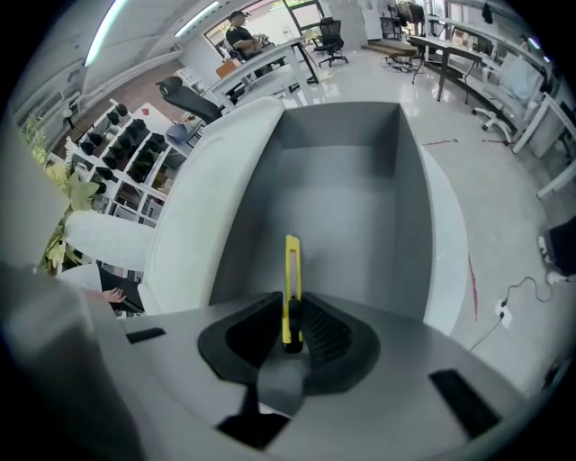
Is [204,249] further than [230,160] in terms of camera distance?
No

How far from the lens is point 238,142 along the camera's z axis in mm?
125

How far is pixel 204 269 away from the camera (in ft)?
0.29

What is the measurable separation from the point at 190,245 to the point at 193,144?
10.975ft

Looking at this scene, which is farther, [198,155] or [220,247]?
[198,155]

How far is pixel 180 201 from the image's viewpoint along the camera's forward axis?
0.432 ft

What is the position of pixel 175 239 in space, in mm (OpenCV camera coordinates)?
(-118, 12, 113)

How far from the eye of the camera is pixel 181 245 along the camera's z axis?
106 mm

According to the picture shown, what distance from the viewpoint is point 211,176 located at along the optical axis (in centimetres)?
12.2

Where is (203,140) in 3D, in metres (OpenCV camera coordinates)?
(-0.131, -0.129, 0.160)

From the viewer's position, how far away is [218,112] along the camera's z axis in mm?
977

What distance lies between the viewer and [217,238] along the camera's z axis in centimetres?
9.2

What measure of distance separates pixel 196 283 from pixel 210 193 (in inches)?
3.12

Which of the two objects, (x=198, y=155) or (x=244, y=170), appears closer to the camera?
(x=244, y=170)

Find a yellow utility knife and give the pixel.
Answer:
(292, 286)

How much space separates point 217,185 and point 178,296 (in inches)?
4.13

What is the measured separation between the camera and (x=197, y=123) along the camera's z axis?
2.01 m

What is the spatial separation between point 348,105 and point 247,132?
0.11 m

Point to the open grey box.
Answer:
(346, 203)
